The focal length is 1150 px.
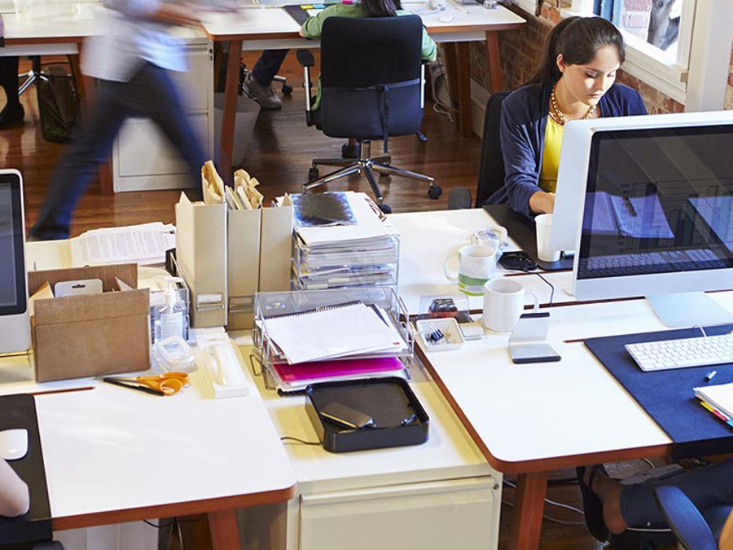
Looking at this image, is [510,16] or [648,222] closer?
[648,222]

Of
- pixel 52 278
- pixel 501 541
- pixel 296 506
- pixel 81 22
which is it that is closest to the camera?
pixel 296 506

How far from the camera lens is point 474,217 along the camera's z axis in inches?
124

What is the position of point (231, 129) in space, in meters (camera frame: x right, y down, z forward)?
(-0.62, -0.67, 5.24)

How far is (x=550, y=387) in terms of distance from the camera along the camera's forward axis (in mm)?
2303

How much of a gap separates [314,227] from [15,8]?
3144mm

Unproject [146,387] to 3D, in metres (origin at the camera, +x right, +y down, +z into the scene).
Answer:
(-0.43, 0.22, 2.24)

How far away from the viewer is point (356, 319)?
2435mm

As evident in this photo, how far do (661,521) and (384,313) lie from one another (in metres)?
0.77

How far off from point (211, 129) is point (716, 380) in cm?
323

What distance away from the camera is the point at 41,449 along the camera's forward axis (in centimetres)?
202

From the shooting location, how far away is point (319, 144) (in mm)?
5831

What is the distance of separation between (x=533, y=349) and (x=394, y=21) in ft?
7.99

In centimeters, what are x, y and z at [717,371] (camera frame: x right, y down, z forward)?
(73, 20, 238)

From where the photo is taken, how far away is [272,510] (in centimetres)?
213

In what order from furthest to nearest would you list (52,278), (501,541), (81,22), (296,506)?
(81,22), (501,541), (52,278), (296,506)

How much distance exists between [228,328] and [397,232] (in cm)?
44

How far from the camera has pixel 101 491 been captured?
1.92 m

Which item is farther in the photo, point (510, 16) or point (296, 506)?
point (510, 16)

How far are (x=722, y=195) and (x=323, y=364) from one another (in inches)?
37.4

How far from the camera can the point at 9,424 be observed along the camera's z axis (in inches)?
82.6

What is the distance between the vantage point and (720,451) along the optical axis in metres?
2.16
